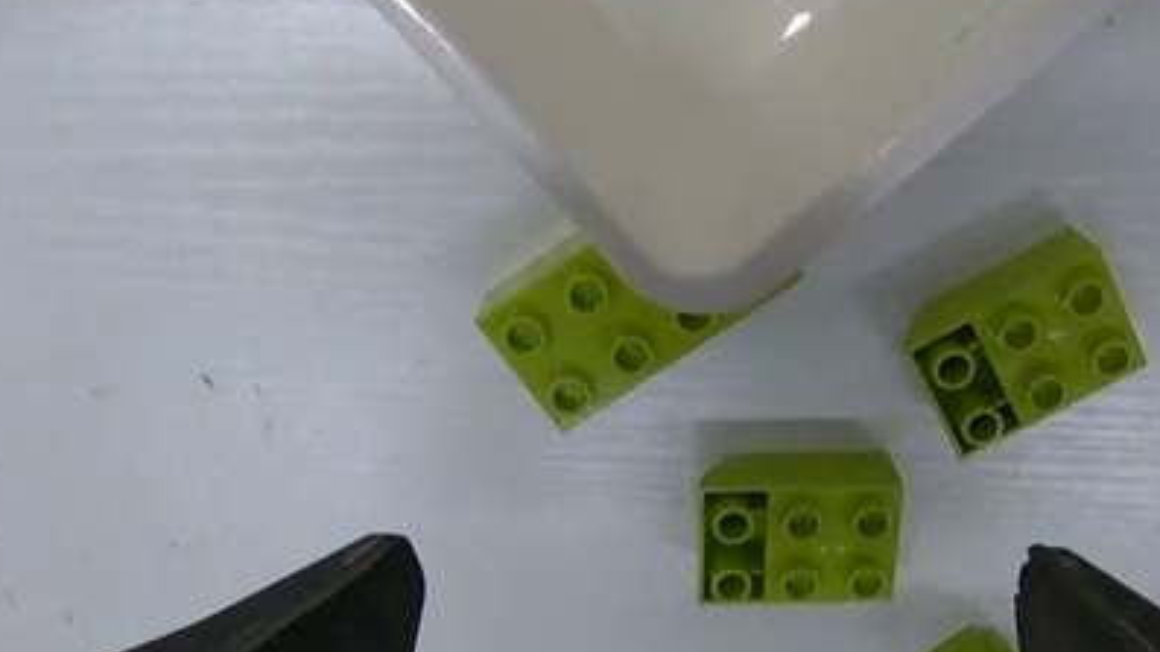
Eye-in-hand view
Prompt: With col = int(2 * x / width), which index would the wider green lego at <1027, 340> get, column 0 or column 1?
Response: column 1

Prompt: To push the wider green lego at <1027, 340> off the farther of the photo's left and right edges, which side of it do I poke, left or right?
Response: right

